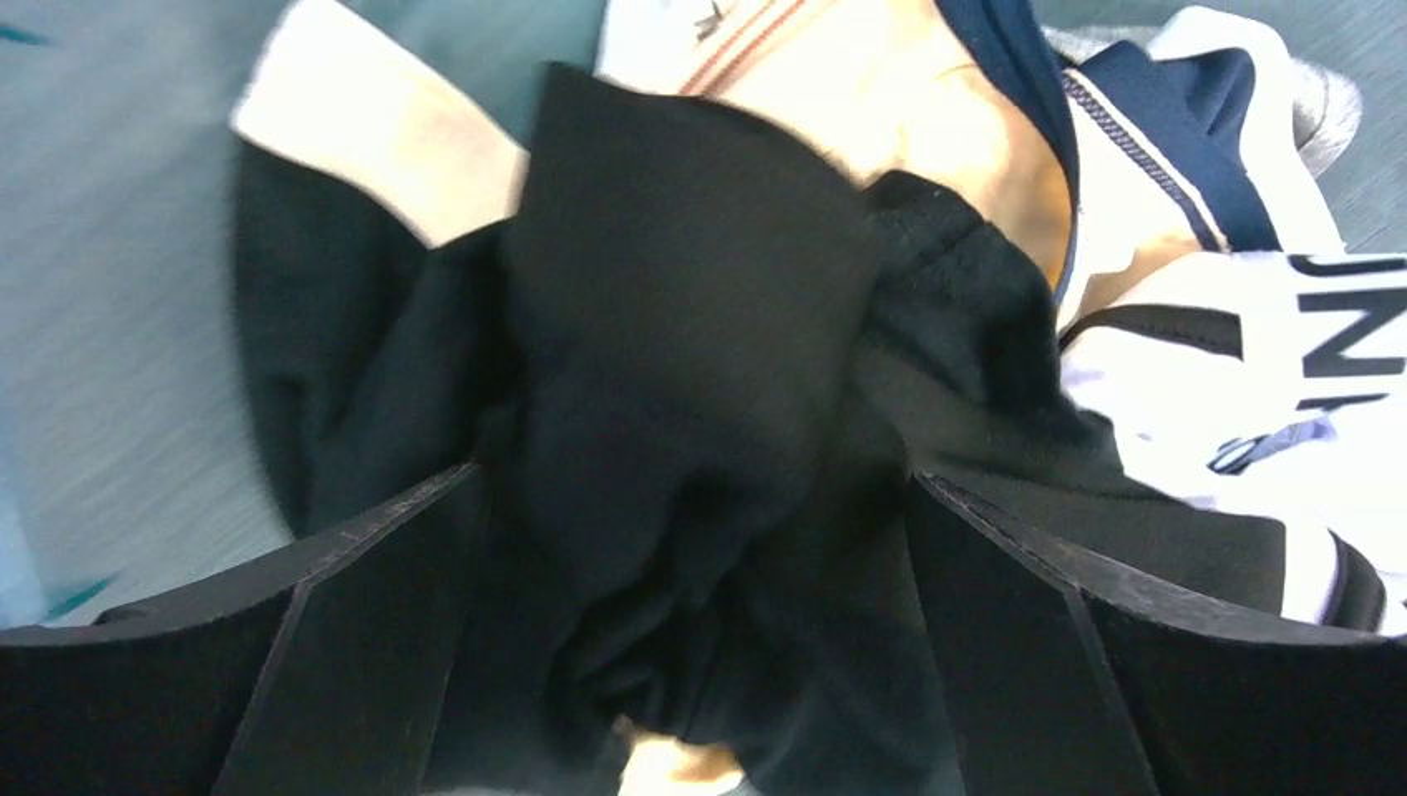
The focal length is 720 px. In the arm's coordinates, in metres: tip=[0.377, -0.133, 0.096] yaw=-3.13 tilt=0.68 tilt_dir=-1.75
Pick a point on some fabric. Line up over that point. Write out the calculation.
Fabric: at (1243, 357)
Where the gripper would land: (691, 488)
Error right in the image ≈ 0.112 m
Error up in the image ≈ 0.027 m
Image right, in the arm's axes = (cos(yaw), sin(yaw)) = (cos(-3.13), sin(-3.13)) = (-1.000, -0.012)
Image up, in the arm's axes = (-sin(yaw), cos(yaw)) = (0.012, -1.000)
Move = error right × image right + error up × image up = 0.112 × (-1.000, -0.012) + 0.027 × (0.012, -1.000) = (-0.112, -0.028) m
Target = tip + move = (0.377, -0.133) + (-0.112, -0.028) = (0.265, -0.161) m
Distance to move = √((-0.112)² + (-0.028)²) = 0.115 m
Lined up to begin with (within 0.02 m)? 0.115 ≥ 0.02, so no
